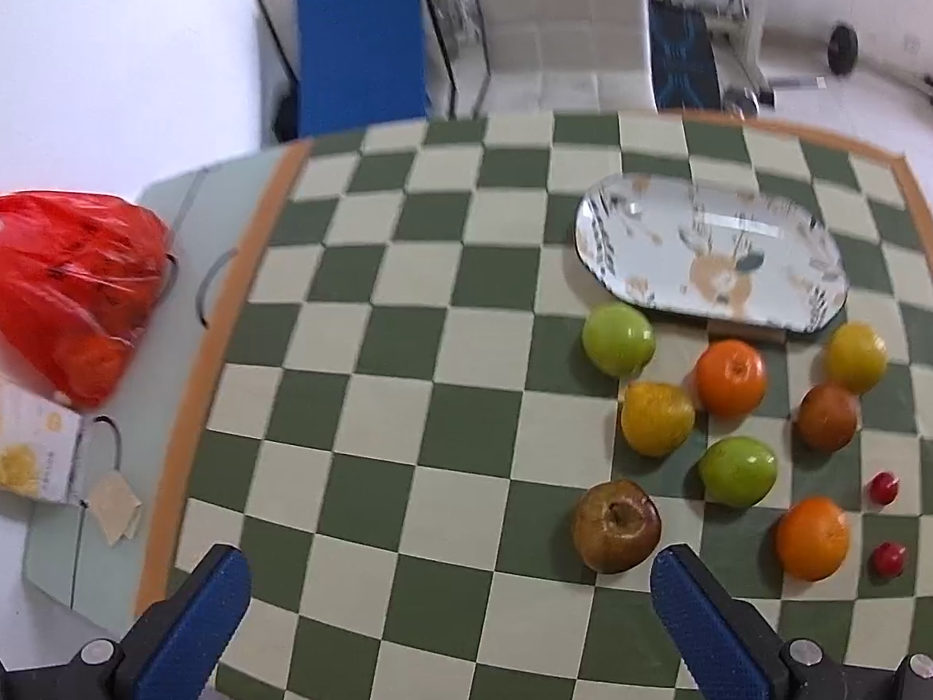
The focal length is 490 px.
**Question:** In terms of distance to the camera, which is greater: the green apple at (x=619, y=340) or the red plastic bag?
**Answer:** red plastic bag

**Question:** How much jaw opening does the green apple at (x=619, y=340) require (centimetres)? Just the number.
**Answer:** 6.0

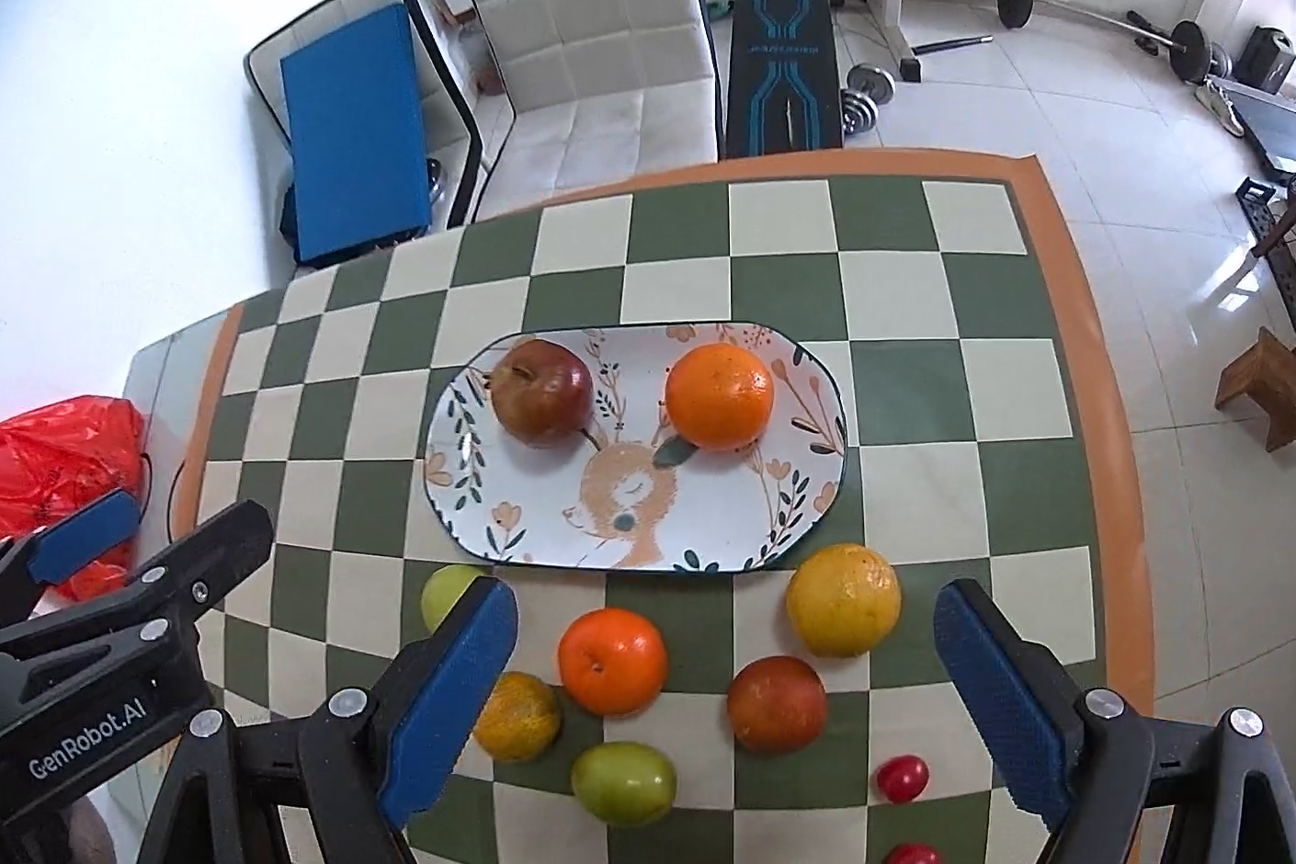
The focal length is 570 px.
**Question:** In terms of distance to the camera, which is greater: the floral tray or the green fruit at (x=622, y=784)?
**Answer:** floral tray

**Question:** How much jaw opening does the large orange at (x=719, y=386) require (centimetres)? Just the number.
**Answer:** 6.1

